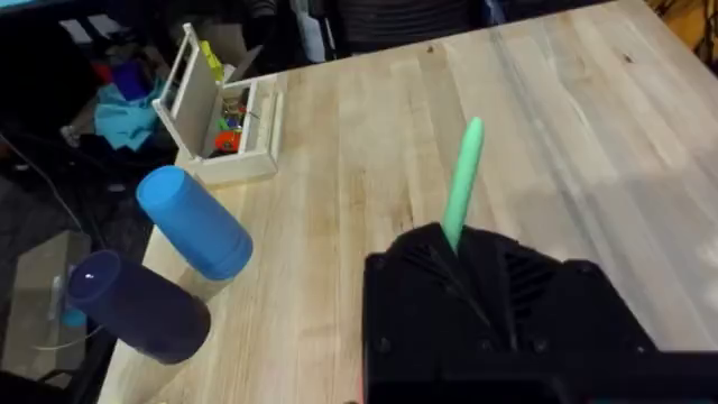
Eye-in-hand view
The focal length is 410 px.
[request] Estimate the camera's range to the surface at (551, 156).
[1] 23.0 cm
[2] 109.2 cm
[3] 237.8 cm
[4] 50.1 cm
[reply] 4
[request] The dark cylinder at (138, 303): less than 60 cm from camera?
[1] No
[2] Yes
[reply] 2
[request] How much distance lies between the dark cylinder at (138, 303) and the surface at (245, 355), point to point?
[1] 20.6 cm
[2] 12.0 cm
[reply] 2
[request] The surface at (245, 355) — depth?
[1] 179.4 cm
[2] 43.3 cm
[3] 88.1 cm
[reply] 2
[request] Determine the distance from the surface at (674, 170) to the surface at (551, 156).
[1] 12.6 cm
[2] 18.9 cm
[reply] 1
